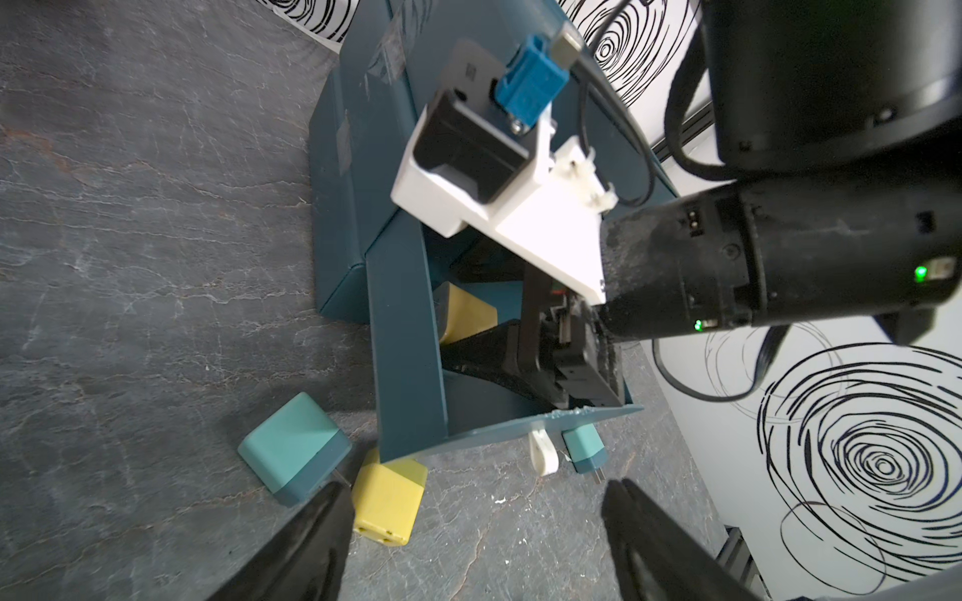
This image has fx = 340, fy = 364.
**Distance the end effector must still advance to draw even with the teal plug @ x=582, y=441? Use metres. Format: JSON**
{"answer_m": 0.215}

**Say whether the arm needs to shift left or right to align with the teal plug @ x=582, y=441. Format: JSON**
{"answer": "right"}

